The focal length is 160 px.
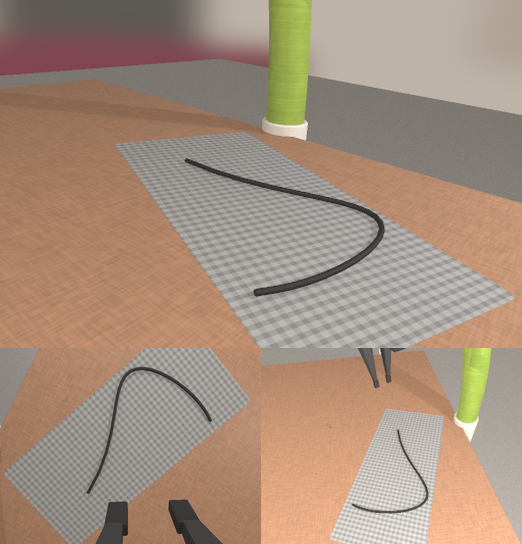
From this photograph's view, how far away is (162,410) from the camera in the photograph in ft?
1.223

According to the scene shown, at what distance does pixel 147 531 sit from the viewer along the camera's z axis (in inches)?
15.49

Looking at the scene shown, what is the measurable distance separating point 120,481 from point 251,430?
327mm

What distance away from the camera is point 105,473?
0.381m

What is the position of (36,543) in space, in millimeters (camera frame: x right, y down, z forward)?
(-225, 234, 391)

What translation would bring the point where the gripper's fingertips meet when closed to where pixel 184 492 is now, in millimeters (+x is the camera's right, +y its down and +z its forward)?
(119, 75, 295)

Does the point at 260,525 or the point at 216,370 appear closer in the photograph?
the point at 216,370

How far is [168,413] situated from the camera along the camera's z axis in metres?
0.374

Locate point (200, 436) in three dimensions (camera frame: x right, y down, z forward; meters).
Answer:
(0.162, -0.022, 0.379)

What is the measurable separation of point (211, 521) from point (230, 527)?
0.048 meters

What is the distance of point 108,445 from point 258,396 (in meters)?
0.361

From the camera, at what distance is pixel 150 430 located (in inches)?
14.80

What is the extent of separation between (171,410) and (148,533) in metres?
0.295

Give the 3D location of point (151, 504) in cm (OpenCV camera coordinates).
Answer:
(4.9, 13.7, 38.9)

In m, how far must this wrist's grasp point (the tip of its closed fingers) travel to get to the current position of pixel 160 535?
0.359

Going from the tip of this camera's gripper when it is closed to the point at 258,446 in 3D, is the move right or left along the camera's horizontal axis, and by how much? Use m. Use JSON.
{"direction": "right", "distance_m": 0.289}

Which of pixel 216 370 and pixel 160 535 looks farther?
pixel 160 535

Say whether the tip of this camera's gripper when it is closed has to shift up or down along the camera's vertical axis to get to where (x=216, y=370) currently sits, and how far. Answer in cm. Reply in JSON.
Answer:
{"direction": "up", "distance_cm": 20.3}

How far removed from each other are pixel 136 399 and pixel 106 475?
18.7 centimetres

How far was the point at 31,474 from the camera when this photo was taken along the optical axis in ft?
1.244

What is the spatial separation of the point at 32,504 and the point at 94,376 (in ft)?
1.075

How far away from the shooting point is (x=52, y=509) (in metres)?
0.386

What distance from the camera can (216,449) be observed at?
0.382m

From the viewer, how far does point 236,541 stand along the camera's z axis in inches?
15.70
